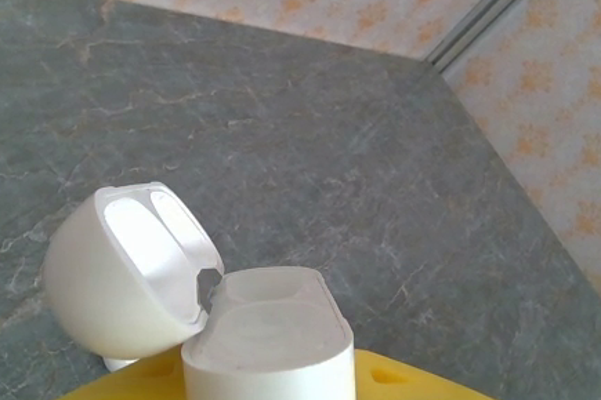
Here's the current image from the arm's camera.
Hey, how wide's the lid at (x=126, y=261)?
Around 2.1 cm, I'd say.

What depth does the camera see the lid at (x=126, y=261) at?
Looks like 6.5 cm.

